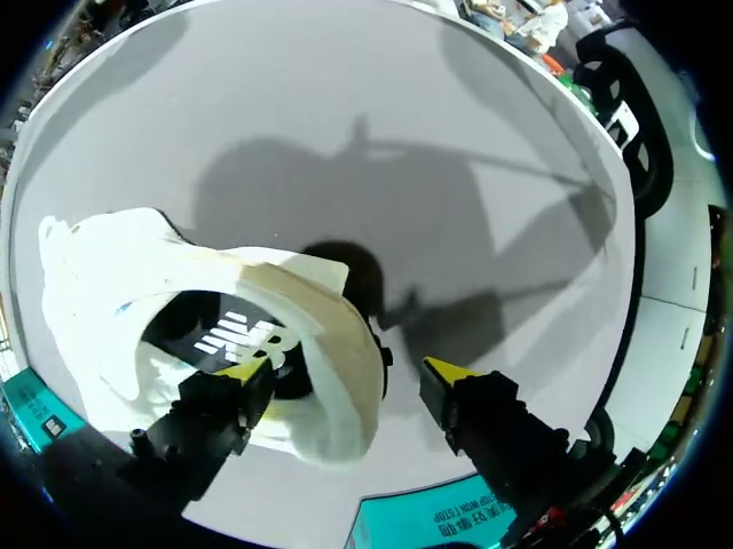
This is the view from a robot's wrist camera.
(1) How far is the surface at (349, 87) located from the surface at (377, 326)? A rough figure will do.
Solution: As the crow flies, the surface at (349, 87) to the surface at (377, 326) is 0.19m.
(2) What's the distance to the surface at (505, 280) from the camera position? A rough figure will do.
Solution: The estimated depth of the surface at (505, 280) from the camera is 0.20m.
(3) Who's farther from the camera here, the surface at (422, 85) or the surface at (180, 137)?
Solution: Depth comparison of the surface at (422, 85) and the surface at (180, 137): the farther is the surface at (422, 85).
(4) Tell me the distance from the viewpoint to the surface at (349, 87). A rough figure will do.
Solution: Measured from the camera, the surface at (349, 87) is 0.15m away.
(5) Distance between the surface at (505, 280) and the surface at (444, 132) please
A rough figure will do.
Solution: The straight-line distance between the surface at (505, 280) and the surface at (444, 132) is 0.14m.
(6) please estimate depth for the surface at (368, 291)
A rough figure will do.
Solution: The distance between the lens and the surface at (368, 291) is 0.17m.
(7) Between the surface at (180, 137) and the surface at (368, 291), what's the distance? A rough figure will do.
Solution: The surface at (180, 137) and the surface at (368, 291) are 0.20m apart.
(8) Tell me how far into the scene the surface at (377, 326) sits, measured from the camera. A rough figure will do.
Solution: The depth at the surface at (377, 326) is 0.18m.
